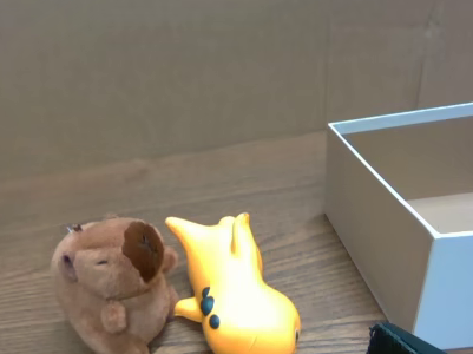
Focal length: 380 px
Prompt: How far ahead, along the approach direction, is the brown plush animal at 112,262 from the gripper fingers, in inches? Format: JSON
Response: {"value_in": 5.3}

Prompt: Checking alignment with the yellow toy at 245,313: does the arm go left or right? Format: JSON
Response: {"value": "right"}

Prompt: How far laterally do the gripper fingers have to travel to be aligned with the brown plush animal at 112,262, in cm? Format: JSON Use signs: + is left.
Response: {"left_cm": 4.5}

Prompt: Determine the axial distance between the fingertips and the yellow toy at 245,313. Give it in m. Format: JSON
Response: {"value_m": 0.113}

